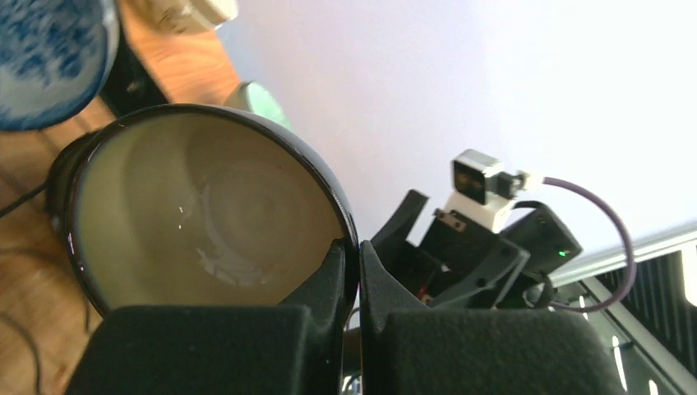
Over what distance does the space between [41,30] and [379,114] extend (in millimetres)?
543

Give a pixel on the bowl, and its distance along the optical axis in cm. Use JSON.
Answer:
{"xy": [197, 214], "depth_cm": 18.9}

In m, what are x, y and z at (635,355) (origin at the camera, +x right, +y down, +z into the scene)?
(3.204, 1.762, 3.997)

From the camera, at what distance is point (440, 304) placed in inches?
10.77

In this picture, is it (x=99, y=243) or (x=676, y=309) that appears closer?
(x=99, y=243)

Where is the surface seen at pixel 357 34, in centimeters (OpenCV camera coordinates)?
(0.6, -29.8, 63.0)

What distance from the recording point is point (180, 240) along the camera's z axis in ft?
0.622

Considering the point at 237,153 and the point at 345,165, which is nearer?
the point at 237,153

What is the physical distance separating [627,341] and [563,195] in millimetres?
4608

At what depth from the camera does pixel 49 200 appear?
0.217m

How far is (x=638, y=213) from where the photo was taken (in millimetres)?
753

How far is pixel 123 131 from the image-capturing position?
14.5cm

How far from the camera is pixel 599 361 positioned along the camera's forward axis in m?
0.031

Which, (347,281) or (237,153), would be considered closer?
(347,281)

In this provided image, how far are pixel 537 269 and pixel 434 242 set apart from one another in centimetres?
11.9

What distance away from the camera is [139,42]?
37.9 centimetres

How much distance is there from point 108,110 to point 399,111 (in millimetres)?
506

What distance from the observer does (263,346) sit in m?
0.032
